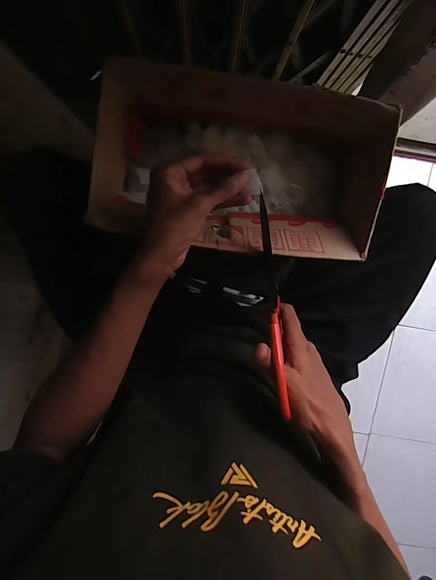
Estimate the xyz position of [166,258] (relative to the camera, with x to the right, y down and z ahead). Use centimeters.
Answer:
(-4.8, -3.0, 29.9)

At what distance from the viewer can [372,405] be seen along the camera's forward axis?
112.4cm

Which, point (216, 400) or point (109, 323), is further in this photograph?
point (216, 400)

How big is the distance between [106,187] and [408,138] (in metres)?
1.12

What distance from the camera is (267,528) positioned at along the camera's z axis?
21.1 cm

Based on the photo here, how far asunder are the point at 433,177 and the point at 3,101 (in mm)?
1174

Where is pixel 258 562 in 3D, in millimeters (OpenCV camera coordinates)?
(22, 150, 188)

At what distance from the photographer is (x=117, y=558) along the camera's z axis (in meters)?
0.19

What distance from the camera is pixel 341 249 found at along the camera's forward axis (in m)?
0.36

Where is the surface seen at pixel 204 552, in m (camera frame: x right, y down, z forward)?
(-0.008, 0.148, 0.192)

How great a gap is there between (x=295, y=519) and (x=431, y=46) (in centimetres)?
45.5

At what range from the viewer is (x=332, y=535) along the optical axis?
0.781ft

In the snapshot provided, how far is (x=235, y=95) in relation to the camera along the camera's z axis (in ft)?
1.16

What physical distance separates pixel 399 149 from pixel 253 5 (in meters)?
0.81

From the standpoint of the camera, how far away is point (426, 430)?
121.8cm

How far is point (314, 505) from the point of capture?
0.864 feet

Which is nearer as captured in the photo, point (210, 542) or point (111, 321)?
point (210, 542)

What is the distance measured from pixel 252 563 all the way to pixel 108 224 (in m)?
0.32

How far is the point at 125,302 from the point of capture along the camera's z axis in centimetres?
30.4

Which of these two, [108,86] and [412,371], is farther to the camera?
[412,371]

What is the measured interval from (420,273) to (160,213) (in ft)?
1.40

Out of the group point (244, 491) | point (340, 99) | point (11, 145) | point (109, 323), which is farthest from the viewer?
point (11, 145)

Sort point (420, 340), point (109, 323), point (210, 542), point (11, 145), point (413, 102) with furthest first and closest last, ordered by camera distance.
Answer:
point (420, 340), point (11, 145), point (413, 102), point (109, 323), point (210, 542)
